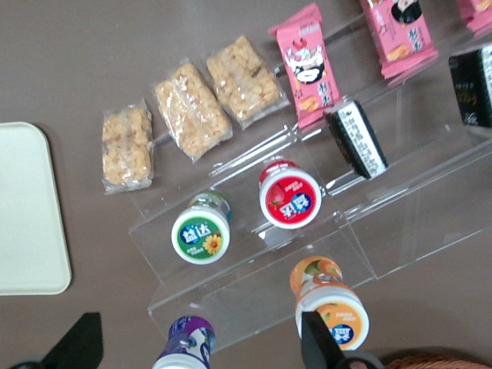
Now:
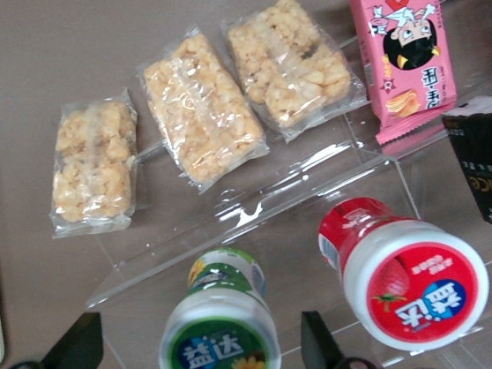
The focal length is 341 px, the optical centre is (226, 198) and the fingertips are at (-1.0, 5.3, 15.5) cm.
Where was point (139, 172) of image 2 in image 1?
[155, 152]
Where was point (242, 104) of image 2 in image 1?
[215, 107]
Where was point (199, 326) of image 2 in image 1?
[189, 221]
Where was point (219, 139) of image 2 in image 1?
[202, 129]
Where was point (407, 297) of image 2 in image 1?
[284, 202]
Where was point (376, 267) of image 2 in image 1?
[268, 188]
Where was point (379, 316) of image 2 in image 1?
[272, 212]
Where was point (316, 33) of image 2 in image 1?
[258, 61]
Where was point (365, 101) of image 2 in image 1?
[288, 103]
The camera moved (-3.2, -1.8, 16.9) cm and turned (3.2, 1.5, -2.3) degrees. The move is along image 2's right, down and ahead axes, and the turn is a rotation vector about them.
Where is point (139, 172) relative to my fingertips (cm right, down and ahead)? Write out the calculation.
Same point in image 1: (155, 152)
Lens distortion: small
Corrected for the turn = (155, 152) rotated by (-3.2, -1.5, 2.3) degrees = (148, 168)
Disparity in x = 148 - 139 = 9 px, too small to triangulate
Depth by eye ≈ 29.1 cm
Right of the camera = (x - centre x) * depth / focal length = (139 - 226) * 29.1 / 341 = -7.4 cm
Down from the camera = (y - centre y) * depth / focal length = (172 - 198) * 29.1 / 341 = -2.2 cm
From the fingertips = (right, down, depth) - fingertips = (-7.4, -2.2, 29.1) - (-1.0, 5.3, 15.5) = (-6.4, -7.5, 13.6) cm
Between the fingers? no
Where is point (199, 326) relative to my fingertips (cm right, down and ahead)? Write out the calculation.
Same point in image 1: (189, 221)
Lens distortion: small
Corrected for the turn = (189, 221) rotated by (-3.2, -1.5, 2.3) degrees = (178, 239)
Disparity in y = 239 - 326 = -87 px
Pixels from centre = 239 - 198 = 41 px
Depth = (focal length * move down - pixels from centre * move ahead) / disparity = (341 * (-1.8) - 41 * 16.9) / (-87) = (-613.8 - 692.9) / (-87) = -1306.7 / (-87) = 15.0 cm
Right of the camera = (x - centre x) * depth / focal length = (199 - 226) * 15.0 / 341 = -1.2 cm
Down from the camera = (y - centre y) * depth / focal length = (326 - 198) * 15.0 / 341 = 5.6 cm
From the fingertips = (right, down, depth) - fingertips = (-1.2, 5.6, 15.0) - (-1.0, 5.3, 15.5) = (-0.2, 0.3, -0.5) cm
Between the fingers? yes
